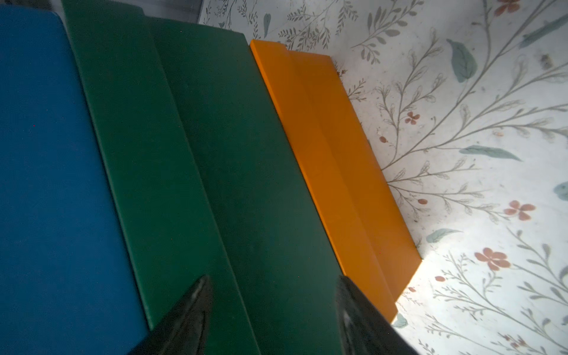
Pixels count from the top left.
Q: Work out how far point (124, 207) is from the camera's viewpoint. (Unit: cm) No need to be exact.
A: Maybe 10 centimeters.
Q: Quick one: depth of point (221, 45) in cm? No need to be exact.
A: Looks like 16 centimeters.
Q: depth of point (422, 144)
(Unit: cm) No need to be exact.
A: 19 centimeters from the camera.
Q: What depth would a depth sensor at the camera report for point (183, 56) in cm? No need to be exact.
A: Estimated at 14 centimeters.
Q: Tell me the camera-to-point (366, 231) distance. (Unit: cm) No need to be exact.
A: Depth: 18 centimeters.
